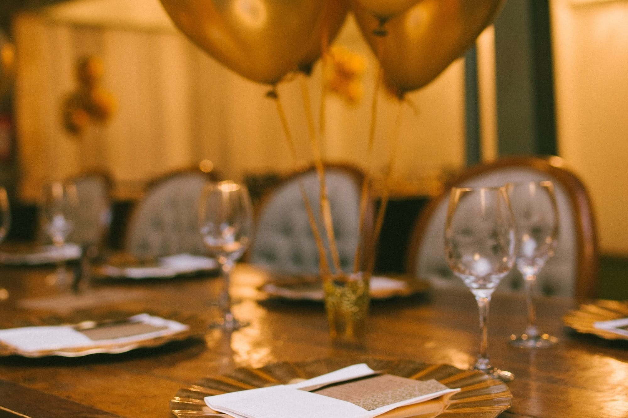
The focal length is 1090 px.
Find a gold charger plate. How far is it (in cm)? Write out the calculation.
Pixel: (316, 292)
Edges: (258, 288), (428, 287)
Size in the image = √((428 − 258)² + (288 − 287)²) = 170 px
Actual size ≈ 32.4 cm
Depth = focal length × actual size / size in the image = 1090 × 32.4 / 170 = 207.7 cm
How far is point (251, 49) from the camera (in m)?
1.751
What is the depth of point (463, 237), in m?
1.529
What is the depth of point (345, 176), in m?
2.744
